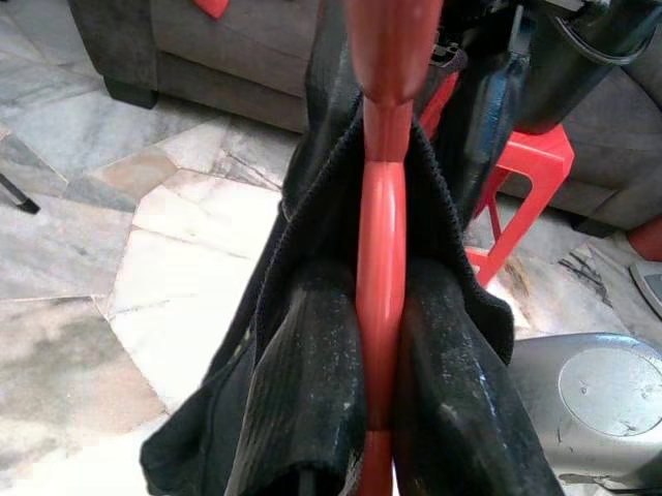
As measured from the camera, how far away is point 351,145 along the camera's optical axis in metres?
0.082

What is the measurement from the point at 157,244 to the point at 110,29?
0.571m

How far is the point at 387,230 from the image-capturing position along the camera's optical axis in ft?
0.246

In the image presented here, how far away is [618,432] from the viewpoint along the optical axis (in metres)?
0.243

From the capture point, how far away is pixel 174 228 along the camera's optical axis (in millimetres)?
1012

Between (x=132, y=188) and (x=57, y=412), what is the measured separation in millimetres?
546

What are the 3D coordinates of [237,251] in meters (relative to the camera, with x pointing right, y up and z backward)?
(-0.244, -0.013, -1.028)

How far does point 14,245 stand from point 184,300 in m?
0.371

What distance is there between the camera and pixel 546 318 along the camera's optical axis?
124.1 centimetres

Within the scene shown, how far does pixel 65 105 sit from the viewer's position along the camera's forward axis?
115.0 centimetres

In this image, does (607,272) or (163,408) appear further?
(607,272)

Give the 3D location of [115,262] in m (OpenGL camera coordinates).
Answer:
(-0.487, -0.037, -0.914)

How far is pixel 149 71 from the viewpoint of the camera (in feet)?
3.710

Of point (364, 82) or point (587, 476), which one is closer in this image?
point (364, 82)

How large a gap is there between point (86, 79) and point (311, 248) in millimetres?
1462

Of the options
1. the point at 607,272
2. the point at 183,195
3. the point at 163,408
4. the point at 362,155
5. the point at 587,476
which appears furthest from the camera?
the point at 607,272

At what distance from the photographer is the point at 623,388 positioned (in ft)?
0.827

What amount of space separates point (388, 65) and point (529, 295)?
1359 mm

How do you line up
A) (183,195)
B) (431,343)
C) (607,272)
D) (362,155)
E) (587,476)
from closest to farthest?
(431,343) → (362,155) → (587,476) → (183,195) → (607,272)

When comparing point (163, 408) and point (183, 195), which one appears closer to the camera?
point (163, 408)

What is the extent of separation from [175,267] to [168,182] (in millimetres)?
268

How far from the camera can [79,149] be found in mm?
1071

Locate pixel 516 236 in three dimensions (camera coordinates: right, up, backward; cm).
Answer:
(45.3, 2.6, -105.0)
